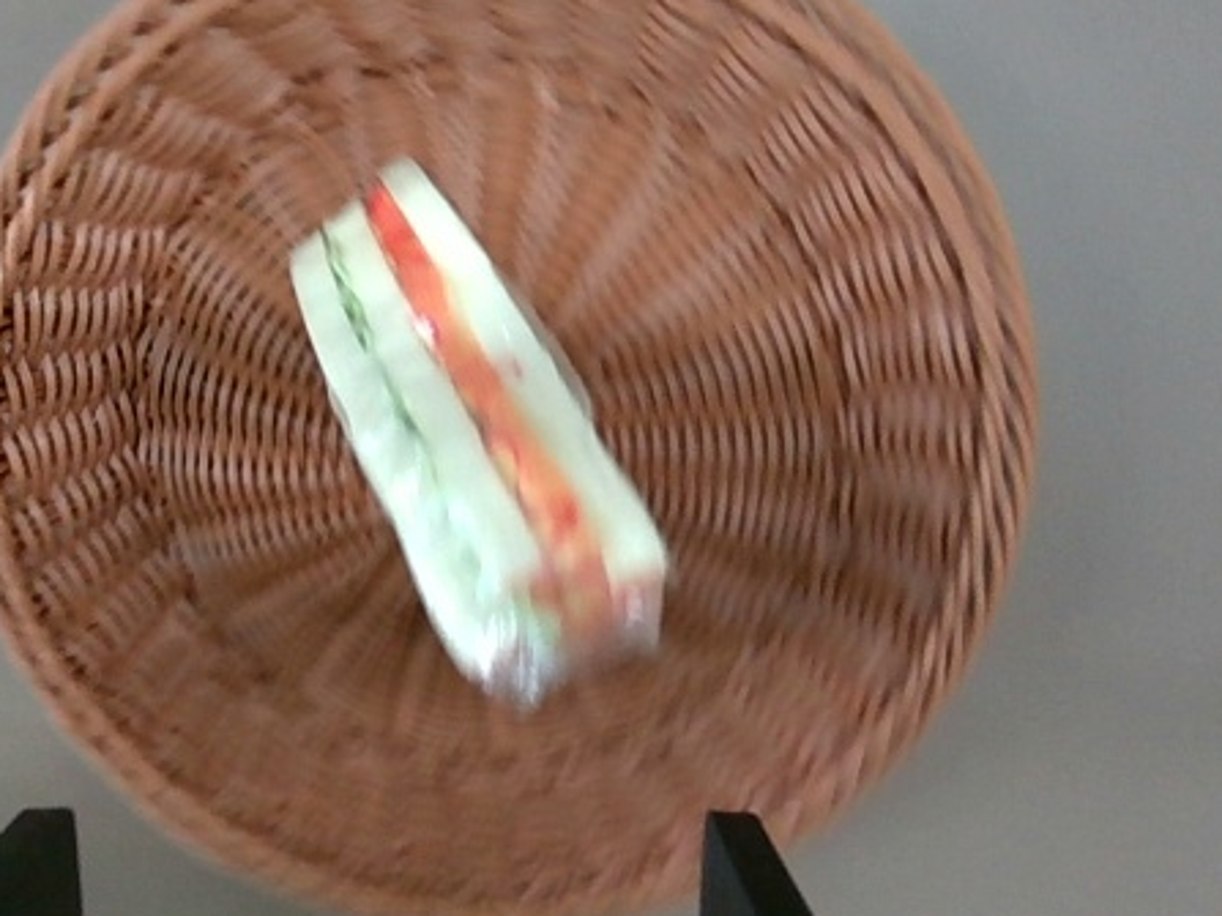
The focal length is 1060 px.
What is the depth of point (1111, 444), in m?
0.327
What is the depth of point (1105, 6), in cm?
29.4
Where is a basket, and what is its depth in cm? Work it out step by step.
Pixel: (826, 228)
Edges: (8, 638), (972, 157)
Span in pixels = √((972 - 8)² + (638 - 157)²) = 1077 px
True span ≈ 28.9 cm
Distance = focal length · true span / span in pixels = 1060 · 28.9 / 1077 = 28.4 cm
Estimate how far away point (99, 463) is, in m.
0.327
